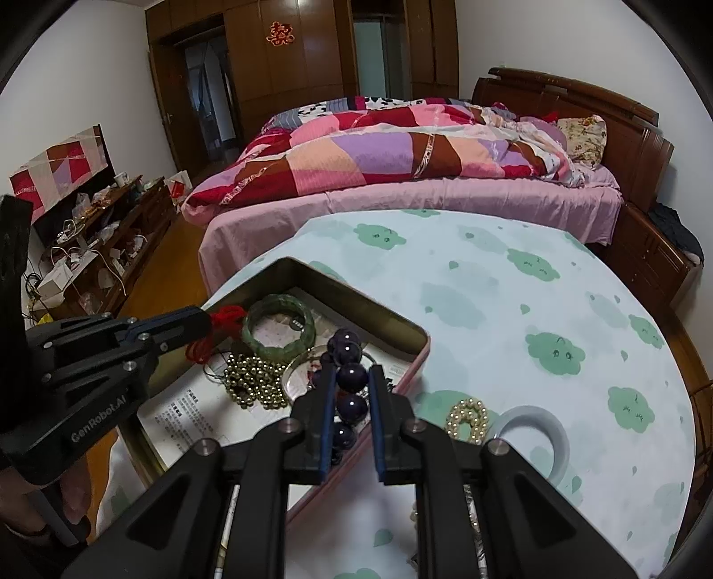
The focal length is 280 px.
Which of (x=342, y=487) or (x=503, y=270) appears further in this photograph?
(x=503, y=270)

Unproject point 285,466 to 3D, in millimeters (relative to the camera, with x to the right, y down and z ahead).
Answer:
(-17, 45, 65)

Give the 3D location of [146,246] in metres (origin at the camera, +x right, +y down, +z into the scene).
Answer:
(-1.391, -0.401, 1.486)

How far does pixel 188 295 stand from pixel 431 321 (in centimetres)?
133.7

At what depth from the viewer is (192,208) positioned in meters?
0.75

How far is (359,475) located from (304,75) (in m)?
3.31

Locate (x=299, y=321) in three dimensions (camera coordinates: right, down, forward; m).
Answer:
(-0.043, 0.015, 0.238)

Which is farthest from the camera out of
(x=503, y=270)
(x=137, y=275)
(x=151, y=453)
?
(x=137, y=275)

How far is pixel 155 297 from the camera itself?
4.103 feet

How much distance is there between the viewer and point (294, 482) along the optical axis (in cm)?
6.5

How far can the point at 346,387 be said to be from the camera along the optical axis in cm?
11.8

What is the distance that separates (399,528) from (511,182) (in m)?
1.07

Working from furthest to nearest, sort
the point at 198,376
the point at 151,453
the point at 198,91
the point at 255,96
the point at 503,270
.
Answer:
the point at 198,91
the point at 255,96
the point at 503,270
the point at 198,376
the point at 151,453

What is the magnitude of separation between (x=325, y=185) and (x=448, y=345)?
2.227ft

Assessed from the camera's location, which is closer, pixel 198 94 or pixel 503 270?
pixel 503 270

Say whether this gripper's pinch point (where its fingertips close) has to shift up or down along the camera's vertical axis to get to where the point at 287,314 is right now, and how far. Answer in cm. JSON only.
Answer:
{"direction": "up", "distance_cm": 2.7}

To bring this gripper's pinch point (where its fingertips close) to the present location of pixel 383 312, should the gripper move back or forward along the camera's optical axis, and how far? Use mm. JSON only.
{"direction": "forward", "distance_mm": 63}

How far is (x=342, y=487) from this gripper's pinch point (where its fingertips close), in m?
0.08

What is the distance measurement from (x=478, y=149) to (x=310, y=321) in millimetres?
983

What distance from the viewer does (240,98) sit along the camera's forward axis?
221.0 cm

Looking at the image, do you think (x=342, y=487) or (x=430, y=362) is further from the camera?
(x=430, y=362)

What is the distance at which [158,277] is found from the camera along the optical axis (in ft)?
4.51

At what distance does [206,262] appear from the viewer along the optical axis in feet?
2.54

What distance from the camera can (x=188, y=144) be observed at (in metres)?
2.61

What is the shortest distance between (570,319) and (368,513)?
0.25 meters

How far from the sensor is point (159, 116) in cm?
194.4

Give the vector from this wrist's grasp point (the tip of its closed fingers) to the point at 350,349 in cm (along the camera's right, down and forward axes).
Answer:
(0.0, -1.4, 0.1)
